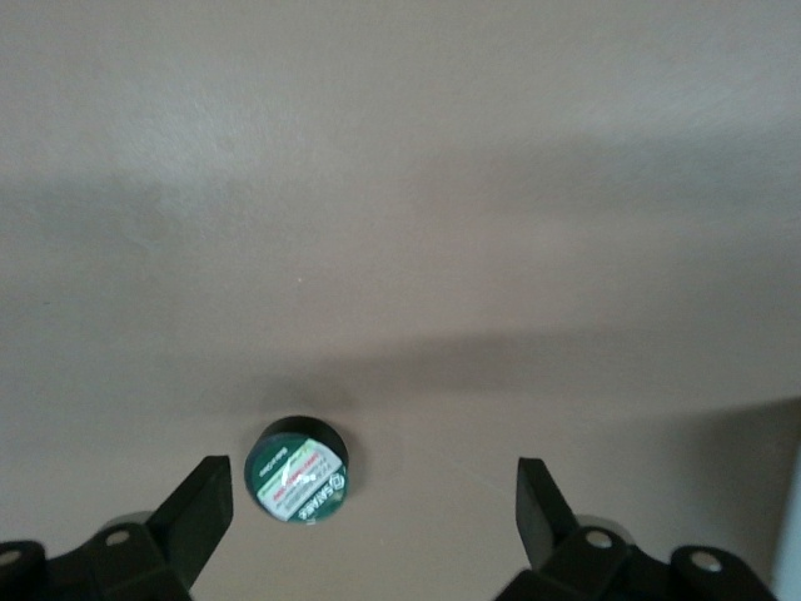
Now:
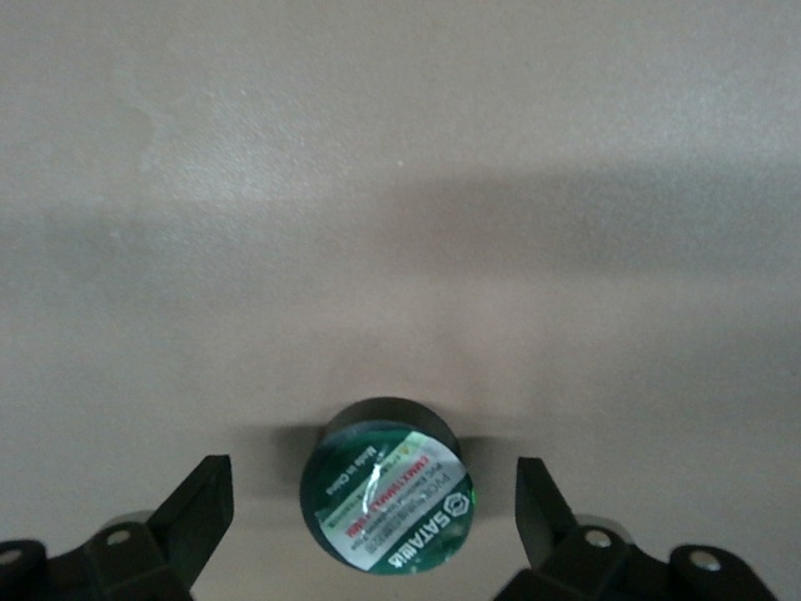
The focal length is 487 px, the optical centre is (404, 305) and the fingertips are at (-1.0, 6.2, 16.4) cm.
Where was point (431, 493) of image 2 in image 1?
[321, 475]
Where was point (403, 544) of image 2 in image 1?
[306, 505]
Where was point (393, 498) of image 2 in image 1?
[299, 477]
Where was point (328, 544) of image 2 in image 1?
[261, 504]
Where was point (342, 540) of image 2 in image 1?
[270, 502]
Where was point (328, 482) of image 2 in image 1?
[260, 468]
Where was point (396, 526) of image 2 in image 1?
[301, 494]
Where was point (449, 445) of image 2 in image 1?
[333, 446]
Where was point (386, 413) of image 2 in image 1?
[295, 428]
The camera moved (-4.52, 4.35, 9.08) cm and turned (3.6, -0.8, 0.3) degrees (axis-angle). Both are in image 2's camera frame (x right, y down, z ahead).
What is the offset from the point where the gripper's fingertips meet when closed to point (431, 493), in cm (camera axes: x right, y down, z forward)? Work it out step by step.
Same point in image 1: (321, 475)
Lens distortion: small
Corrected for the turn = (321, 475) rotated by (-3.6, 0.8, -0.3) degrees = (327, 510)
Shift in x = 327 - 431 = -104 px
Pixels from centre = 327 - 404 = -77 px
Depth = (focal length * move right - pixels from centre * move ahead) / shift = (487 * (-4.52) - (-77) * 9.08) / (-104) = (-2201.24 - (-699.16)) / (-104) = -1502.08 / (-104) = 14.4 cm
Right of the camera = (x - centre x) * depth / focal length = (431 - 404) * 14.4 / 487 = 0.8 cm
Down from the camera = (y - centre y) * depth / focal length = (493 - 305) * 14.4 / 487 = 5.6 cm
Offset = (right, down, depth) - fingertips = (0.8, 5.6, 14.4) - (-1.0, 6.2, 16.4) = (1.8, -0.6, -2.0) cm
Between the fingers? yes
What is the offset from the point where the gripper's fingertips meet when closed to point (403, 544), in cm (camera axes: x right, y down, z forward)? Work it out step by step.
Same point in image 1: (306, 505)
Lens distortion: small
Corrected for the turn = (306, 505) rotated by (-3.6, 0.8, -0.3) degrees = (312, 542)
Shift in x = 312 - 403 = -91 px
Pixels from centre = 312 - 404 = -92 px
Depth = (focal length * move right - pixels from centre * move ahead) / shift = (487 * (-4.52) - (-92) * 9.08) / (-91) = (-2201.24 - (-835.36)) / (-91) = -1365.88 / (-91) = 15.0 cm
Right of the camera = (x - centre x) * depth / focal length = (403 - 404) * 15.0 / 487 = 0.0 cm
Down from the camera = (y - centre y) * depth / focal length = (544 - 305) * 15.0 / 487 = 7.4 cm
Offset = (right, down, depth) - fingertips = (0.0, 7.4, 15.0) - (-1.0, 6.2, 16.4) = (1.0, 1.2, -1.4) cm
Between the fingers? maybe
